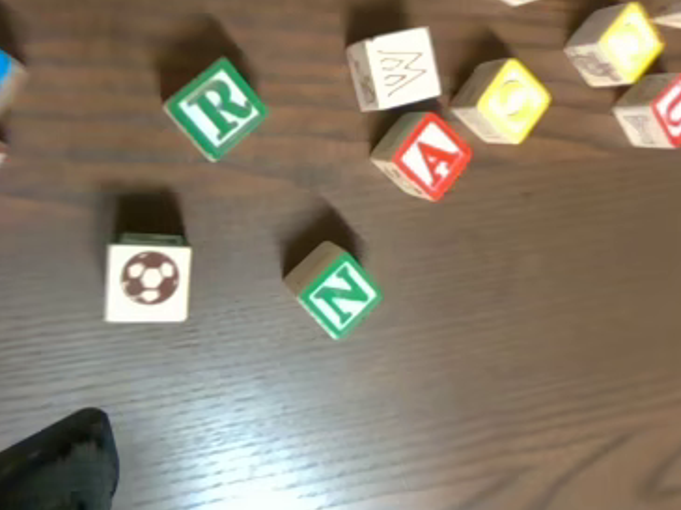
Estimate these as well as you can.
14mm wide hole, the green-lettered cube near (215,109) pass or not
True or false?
False

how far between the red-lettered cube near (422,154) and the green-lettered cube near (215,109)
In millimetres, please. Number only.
90

